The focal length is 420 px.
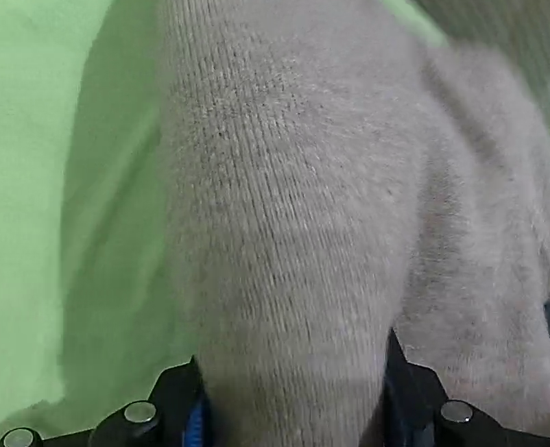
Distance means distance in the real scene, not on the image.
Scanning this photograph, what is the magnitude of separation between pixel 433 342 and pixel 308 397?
80 mm

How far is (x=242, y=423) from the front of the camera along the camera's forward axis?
0.283 feet

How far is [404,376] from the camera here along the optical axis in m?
0.092

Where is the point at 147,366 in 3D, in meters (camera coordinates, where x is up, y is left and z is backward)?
(-0.046, 0.042, -0.128)

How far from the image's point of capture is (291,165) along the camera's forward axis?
0.334 ft

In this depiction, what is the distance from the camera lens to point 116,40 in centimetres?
14.4

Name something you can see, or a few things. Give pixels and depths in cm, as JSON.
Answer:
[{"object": "folded beige knit sweater", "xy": [306, 188], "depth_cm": 10.0}]

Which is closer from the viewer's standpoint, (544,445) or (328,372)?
(544,445)

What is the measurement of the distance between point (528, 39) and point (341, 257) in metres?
0.292

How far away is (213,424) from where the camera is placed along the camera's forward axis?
3.52 inches

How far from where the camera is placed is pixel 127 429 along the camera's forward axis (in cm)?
7.1

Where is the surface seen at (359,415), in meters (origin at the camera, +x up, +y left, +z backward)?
(-0.044, -0.019, -0.088)

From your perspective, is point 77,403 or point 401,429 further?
point 77,403

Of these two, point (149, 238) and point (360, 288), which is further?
point (149, 238)

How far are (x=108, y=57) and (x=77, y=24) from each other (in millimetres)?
21

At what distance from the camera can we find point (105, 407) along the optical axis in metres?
0.117

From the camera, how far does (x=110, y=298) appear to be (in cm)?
12.7

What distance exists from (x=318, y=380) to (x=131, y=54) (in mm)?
132
